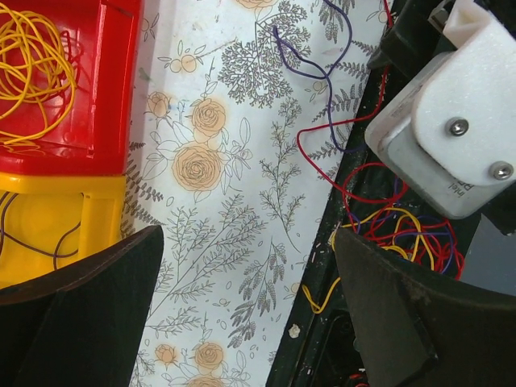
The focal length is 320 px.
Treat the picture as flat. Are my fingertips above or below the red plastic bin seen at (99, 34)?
Below.

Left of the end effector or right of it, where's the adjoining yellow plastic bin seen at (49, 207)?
Left.

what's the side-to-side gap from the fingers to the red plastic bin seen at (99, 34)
Left by 9.2cm.

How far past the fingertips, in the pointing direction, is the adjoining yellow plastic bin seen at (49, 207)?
About 7.0cm.

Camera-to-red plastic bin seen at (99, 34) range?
About 19.1cm.

